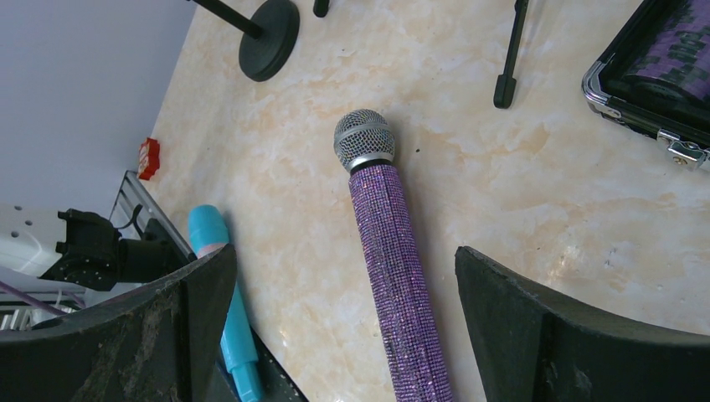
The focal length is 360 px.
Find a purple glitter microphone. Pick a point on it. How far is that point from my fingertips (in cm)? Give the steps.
Where the fingertips would meet: at (345, 253), depth ≈ 14.9 cm
Purple glitter microphone: at (363, 134), depth ≈ 28.0 cm
Forward = object depth - fingertip depth = 28.0 - 14.9 = 13.1 cm
Right of the fingertips ≈ 1.1 cm
Down from the fingertips ≈ -7.4 cm
Distance = sqrt(forward^2 + right^2 + down^2) = sqrt(13.1^2 + 1.1^2 + (-7.4)^2) = 15.1 cm
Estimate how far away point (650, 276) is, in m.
0.190
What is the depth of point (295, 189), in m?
0.390
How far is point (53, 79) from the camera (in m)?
0.614
